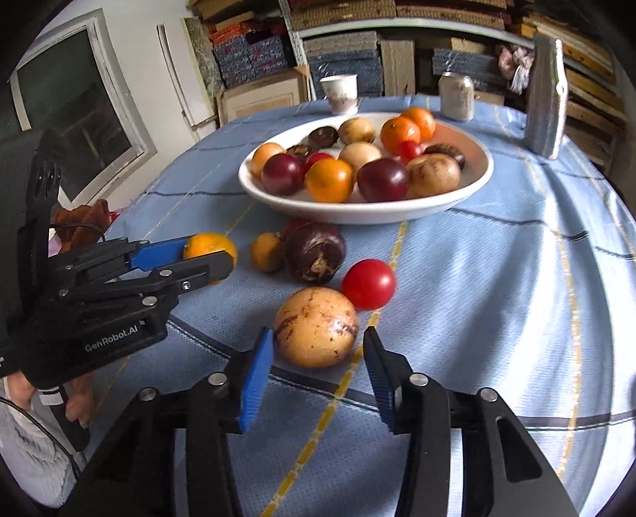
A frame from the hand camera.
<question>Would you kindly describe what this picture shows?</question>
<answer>Black gripper jaws reach over a table with a blue striped cloth, where assorted round fruits and vegetables lie in front of a white dish filled with more of them.</answer>
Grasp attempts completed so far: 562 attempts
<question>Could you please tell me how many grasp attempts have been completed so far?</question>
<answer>So far, 562 grasp attempts have been completed.</answer>
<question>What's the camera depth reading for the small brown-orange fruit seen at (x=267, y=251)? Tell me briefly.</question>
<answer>The small brown-orange fruit seen at (x=267, y=251) sits about 0.168 metres away.</answer>
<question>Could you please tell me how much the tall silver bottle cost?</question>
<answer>Sorry, the photo can't show that.</answer>
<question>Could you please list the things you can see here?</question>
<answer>I can see black grippers, a white dish, assorted fruits and vegetables, a small cup, a can, a silver bottle, a blue tablecloth and shelves with stacked items.</answer>
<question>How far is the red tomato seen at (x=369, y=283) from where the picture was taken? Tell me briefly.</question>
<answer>It's about 0.131 metres away.</answer>
